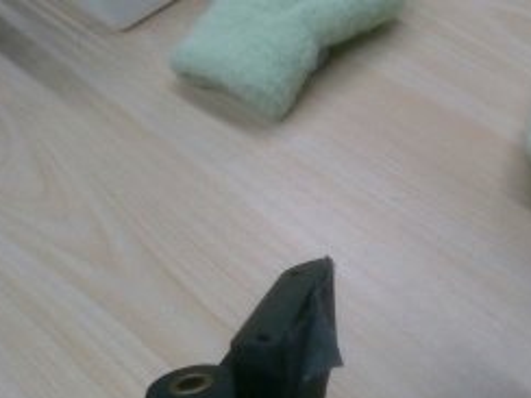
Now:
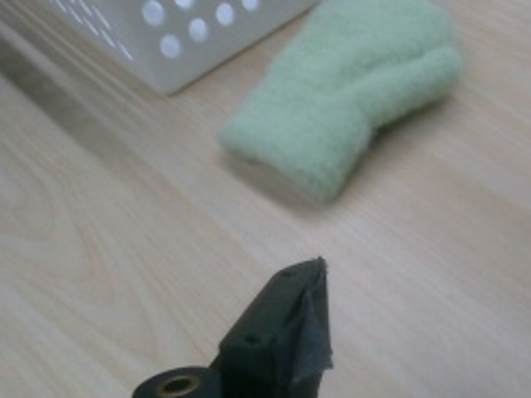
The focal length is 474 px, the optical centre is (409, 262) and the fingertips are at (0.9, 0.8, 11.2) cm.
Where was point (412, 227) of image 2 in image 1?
[360, 138]
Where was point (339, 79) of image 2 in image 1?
[286, 1]
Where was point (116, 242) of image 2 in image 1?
[71, 165]
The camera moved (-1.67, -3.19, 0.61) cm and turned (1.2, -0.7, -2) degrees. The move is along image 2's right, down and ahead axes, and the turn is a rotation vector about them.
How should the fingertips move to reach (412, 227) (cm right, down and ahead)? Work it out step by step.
In image 1: (360, 138)
Lens distortion: small
Corrected for the turn = (360, 138) rotated by (-1.2, 0.7, 2) degrees = (370, 147)
Parallax in y = 147 - 227 = -80 px
Pixels from centre = 147 - 262 = -115 px
Depth = (focal length · move down - pixels from centre · move ahead) / parallax = (474 · (-3.19) - (-115) · 0.61) / (-80) = (-1512.06 - (-70.15)) / (-80) = -1441.91 / (-80) = 18.0 cm
Right of the camera = (x - centre x) · depth / focal length = (412 - 409) · 18.0 / 474 = 0.1 cm
Down from the camera = (y - centre y) · depth / focal length = (227 - 262) · 18.0 / 474 = -1.3 cm
From the fingertips = (right, down, depth) - fingertips = (0.1, -1.3, 18.0) - (0.9, 0.8, 11.2) = (-0.8, -2.1, 6.8) cm
Between the fingers? no
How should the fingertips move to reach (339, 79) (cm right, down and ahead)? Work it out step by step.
In image 1: (286, 1)
Lens distortion: small
Corrected for the turn = (286, 1) rotated by (-1.2, 0.7, 2) degrees = (302, 11)
Parallax in y = 11 - 79 = -68 px
Pixels from centre = 11 - 262 = -251 px
Depth = (focal length · move down - pixels from centre · move ahead) / parallax = (474 · (-3.19) - (-251) · 0.61) / (-68) = (-1512.06 - (-153.11)) / (-68) = -1358.95 / (-68) = 20.0 cm
Right of the camera = (x - centre x) · depth / focal length = (339 - 409) · 20.0 / 474 = -3.0 cm
Down from the camera = (y - centre y) · depth / focal length = (79 - 262) · 20.0 / 474 = -7.7 cm
From the fingertips = (right, down, depth) - fingertips = (-3.0, -7.7, 20.0) - (0.9, 0.8, 11.2) = (-3.9, -8.5, 8.8) cm
Between the fingers? no
